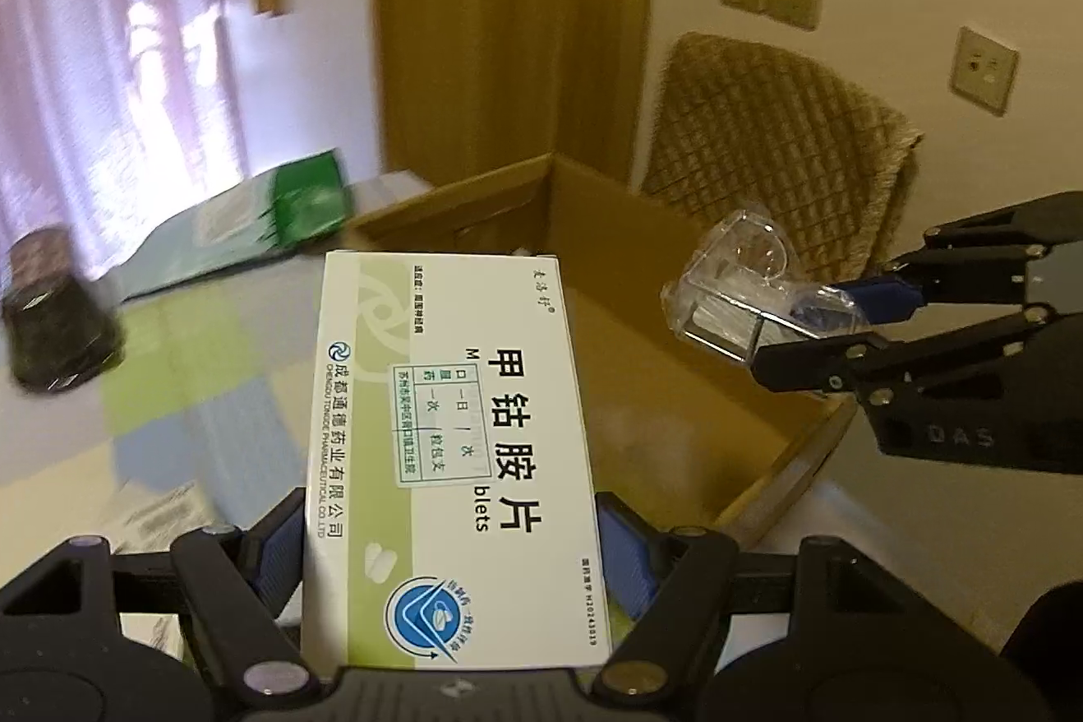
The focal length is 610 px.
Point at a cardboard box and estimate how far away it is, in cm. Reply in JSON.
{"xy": [450, 534], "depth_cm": 13.4}
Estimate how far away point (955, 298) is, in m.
0.171
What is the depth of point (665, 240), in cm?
46.2
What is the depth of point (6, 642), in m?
0.054
